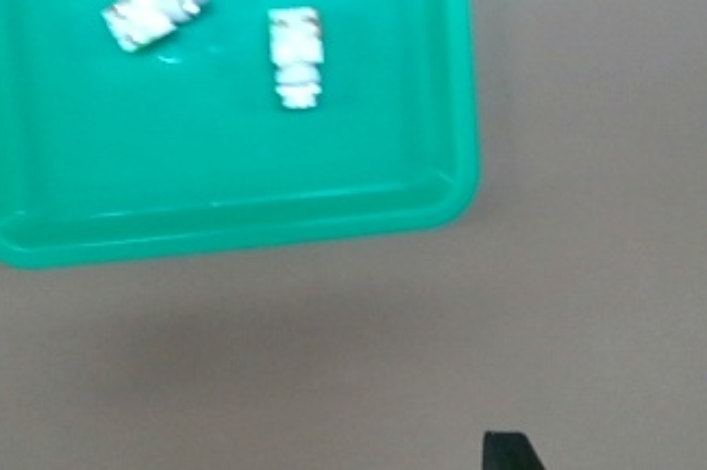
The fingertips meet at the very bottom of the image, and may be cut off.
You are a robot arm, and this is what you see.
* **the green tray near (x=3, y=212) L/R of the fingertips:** Left.
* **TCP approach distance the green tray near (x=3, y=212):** 39 centimetres.
